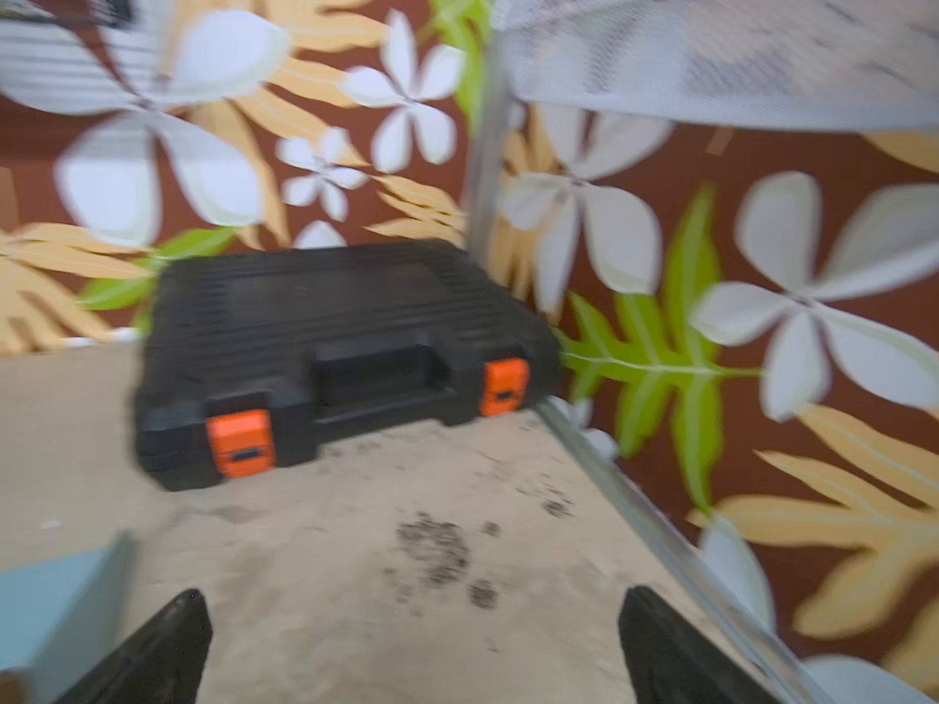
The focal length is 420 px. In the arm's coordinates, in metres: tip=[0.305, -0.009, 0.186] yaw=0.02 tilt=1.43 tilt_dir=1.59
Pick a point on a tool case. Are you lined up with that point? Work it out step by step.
Tool case: pixel (335, 337)
Where the gripper would land if lowered vertically: below the image
Gap right in the image ~ -0.067 m
Gap up in the image ~ 0.268 m
Image right, in the arm's axes = (cos(yaw), sin(yaw)) = (cos(0.02), sin(0.02)) = (1.000, 0.020)
Image up, in the arm's axes = (-sin(yaw), cos(yaw)) = (-0.020, 1.000)
Move = gap right * image right + gap up * image up = -0.067 * (1.000, 0.020) + 0.268 * (-0.020, 1.000) = (-0.072, 0.267) m
Goal = tip + move = (0.305, -0.009) + (-0.072, 0.267) = (0.233, 0.258) m
Distance to move = sqrt((-0.072)**2 + 0.267**2) = 0.277 m
Lined up (within 0.02 m)? 0.277 >= 0.02, so no
